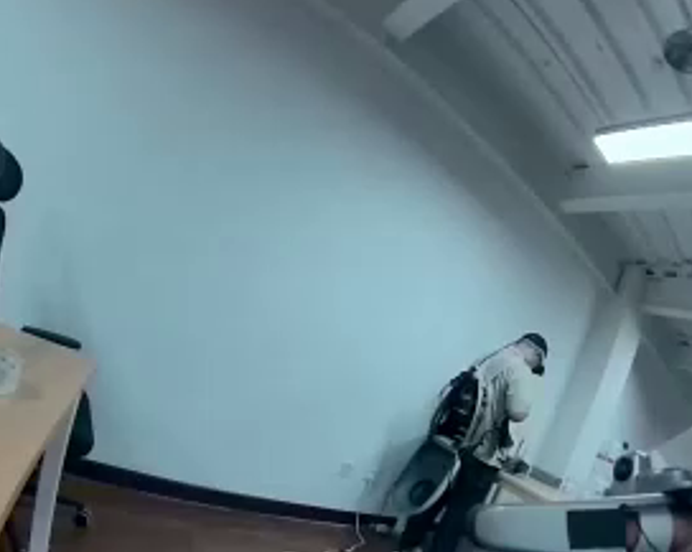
- point (410, 303) compared to point (619, 329), nearer: Point (410, 303)
- closer to viewer point (359, 214) vs point (604, 456): Point (359, 214)
- front-most of point (204, 464), point (367, 469): Point (204, 464)
